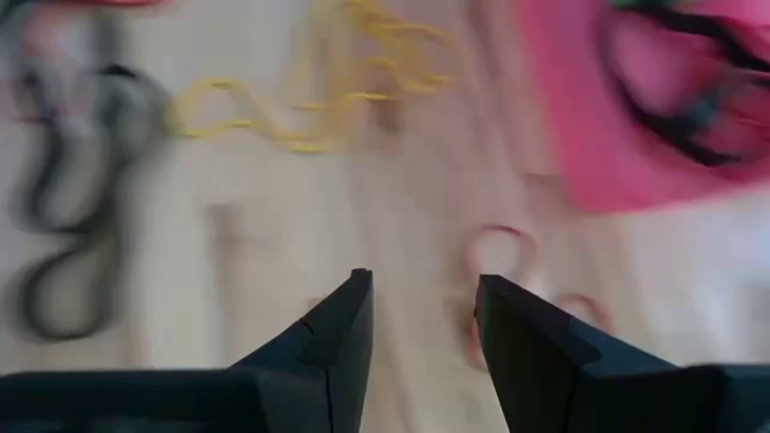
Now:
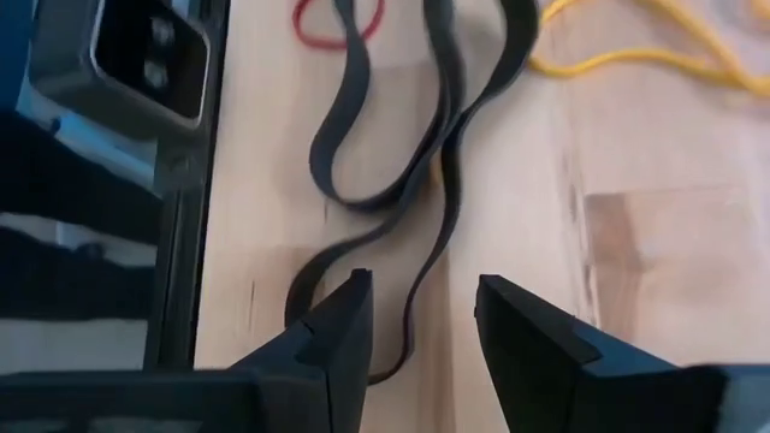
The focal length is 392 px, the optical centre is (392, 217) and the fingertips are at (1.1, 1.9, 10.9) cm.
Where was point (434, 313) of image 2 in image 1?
[121, 294]
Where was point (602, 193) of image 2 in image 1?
[213, 205]
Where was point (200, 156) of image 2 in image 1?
out of view
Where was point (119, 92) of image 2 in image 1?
out of view
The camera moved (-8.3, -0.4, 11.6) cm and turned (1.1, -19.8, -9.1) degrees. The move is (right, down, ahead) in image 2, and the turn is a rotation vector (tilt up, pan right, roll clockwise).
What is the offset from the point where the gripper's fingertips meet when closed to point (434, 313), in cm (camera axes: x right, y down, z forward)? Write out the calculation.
In image 1: (121, 294)
Lens distortion: small
Corrected for the turn = (121, 294) rotated by (-1.1, 19.8, 9.1) degrees = (280, 262)
Shift in x = 280 - 434 = -154 px
Pixels from centre = 280 - 392 = -112 px
Depth = (focal length × move right - pixels from centre × move ahead) / shift = (392 × (-8.3) - (-112) × 11.6) / (-154) = (-3253.6 - (-1299.2)) / (-154) = -1954.4 / (-154) = 12.7 cm
Right of the camera = (x - centre x) × depth / focal length = (434 - 392) × 12.7 / 392 = 1.4 cm
Down from the camera = (y - centre y) × depth / focal length = (313 - 217) × 12.7 / 392 = 3.1 cm
Offset = (right, down, depth) - fingertips = (1.4, 3.1, 12.7) - (1.1, 1.9, 10.9) = (0.3, 1.2, 1.8) cm
Between the fingers? no
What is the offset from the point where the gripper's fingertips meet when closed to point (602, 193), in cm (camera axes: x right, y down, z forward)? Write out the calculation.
In image 1: (213, 205)
Lens distortion: small
Corrected for the turn = (213, 205) rotated by (-1.1, 19.8, 9.1) degrees = (362, 198)
Shift in x = 362 - 602 = -240 px
Pixels from centre = 362 - 392 = -30 px
Depth = (focal length × move right - pixels from centre × move ahead) / shift = (392 × (-8.3) - (-30) × 11.6) / (-240) = (-3253.6 - (-348)) / (-240) = -2905.6 / (-240) = 12.1 cm
Right of the camera = (x - centre x) × depth / focal length = (602 - 392) × 12.1 / 392 = 6.5 cm
Down from the camera = (y - centre y) × depth / focal length = (193 - 217) × 12.1 / 392 = -0.7 cm
Offset = (right, down, depth) - fingertips = (6.5, -0.7, 12.1) - (1.1, 1.9, 10.9) = (5.4, -2.6, 1.2) cm
Between the fingers? no
